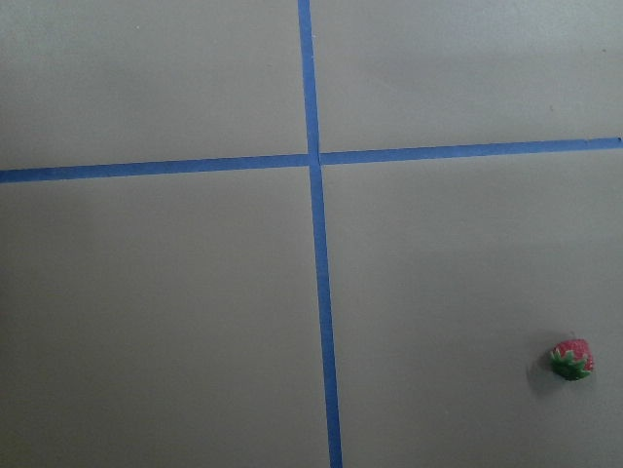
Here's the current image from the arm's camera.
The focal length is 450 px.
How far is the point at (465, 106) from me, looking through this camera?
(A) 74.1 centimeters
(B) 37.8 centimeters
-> (B)
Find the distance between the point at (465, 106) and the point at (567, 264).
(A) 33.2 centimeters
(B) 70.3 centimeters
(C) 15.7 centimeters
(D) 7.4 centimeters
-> (C)
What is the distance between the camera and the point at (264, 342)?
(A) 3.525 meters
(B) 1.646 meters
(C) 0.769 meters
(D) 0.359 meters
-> (D)
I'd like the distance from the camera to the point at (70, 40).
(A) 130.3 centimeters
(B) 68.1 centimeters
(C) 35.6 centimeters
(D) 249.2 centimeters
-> (C)
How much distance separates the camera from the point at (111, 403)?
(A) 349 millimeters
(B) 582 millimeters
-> (A)
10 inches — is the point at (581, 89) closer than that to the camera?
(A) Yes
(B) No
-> (B)
